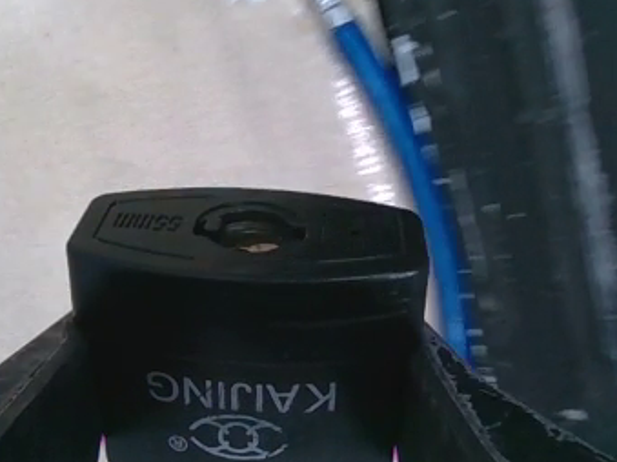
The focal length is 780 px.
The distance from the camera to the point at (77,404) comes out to 11.8 centimetres.
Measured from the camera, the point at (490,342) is 32.2 centimetres away.
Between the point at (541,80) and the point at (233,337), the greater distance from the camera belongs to the point at (541,80).
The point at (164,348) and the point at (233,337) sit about 1.1 centimetres from each other.
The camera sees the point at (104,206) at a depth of 12.9 centimetres.
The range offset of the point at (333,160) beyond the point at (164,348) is 16.2 centimetres.
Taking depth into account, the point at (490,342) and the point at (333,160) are 10.4 centimetres apart.
